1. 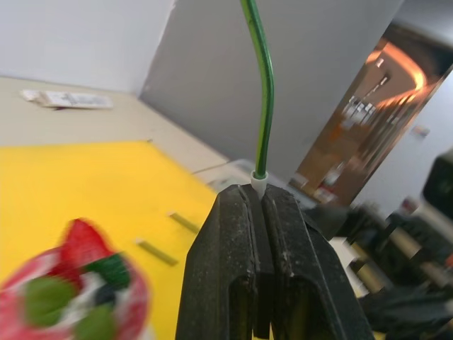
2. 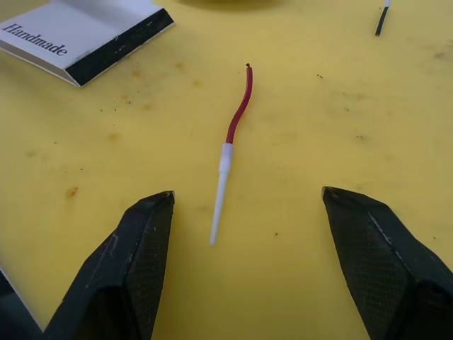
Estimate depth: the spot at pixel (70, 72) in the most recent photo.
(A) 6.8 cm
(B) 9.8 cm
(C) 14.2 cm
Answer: (C) 14.2 cm
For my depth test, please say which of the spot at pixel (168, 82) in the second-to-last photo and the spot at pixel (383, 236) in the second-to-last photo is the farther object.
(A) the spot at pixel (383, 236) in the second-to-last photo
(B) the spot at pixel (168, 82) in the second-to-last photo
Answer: (B) the spot at pixel (168, 82) in the second-to-last photo
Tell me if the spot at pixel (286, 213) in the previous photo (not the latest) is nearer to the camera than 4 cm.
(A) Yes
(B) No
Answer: (B) No
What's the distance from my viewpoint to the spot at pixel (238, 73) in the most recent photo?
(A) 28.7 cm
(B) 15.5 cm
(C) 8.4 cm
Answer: (B) 15.5 cm
